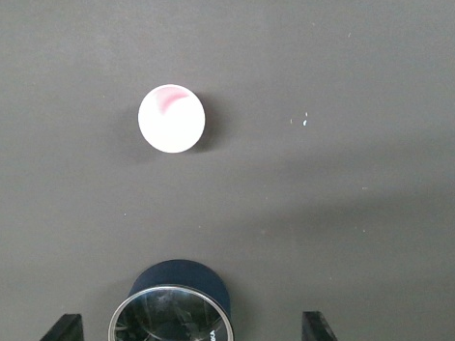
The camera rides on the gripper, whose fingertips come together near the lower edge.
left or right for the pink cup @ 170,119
left
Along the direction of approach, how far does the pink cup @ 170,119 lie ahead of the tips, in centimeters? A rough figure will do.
31
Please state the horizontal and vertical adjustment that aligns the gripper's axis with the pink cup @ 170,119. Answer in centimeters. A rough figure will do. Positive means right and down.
[-5, -13]
